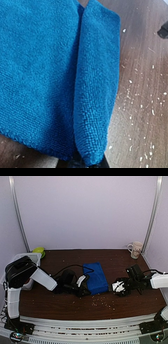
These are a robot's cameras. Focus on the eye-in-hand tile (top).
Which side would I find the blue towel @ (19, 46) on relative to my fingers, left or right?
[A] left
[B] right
A
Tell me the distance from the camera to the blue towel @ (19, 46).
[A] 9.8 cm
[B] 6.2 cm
A
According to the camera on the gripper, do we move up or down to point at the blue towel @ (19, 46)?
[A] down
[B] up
B
